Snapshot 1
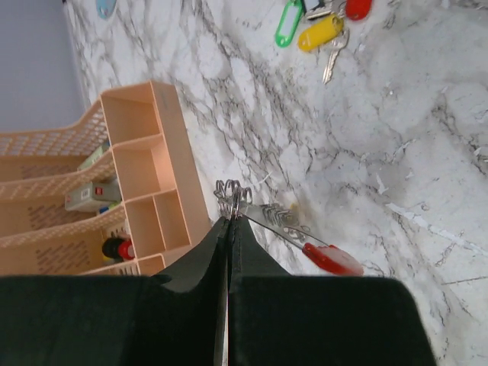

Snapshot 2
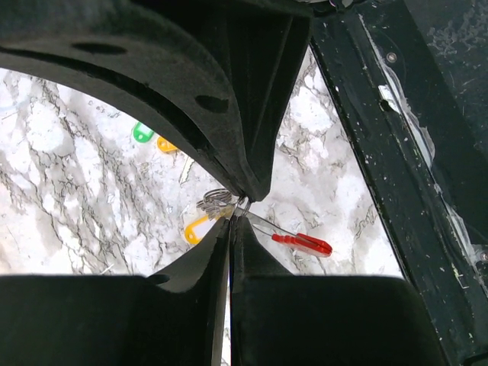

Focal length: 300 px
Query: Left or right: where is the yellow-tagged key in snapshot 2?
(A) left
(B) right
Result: (A) left
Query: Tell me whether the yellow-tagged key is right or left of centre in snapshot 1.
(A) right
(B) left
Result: (A) right
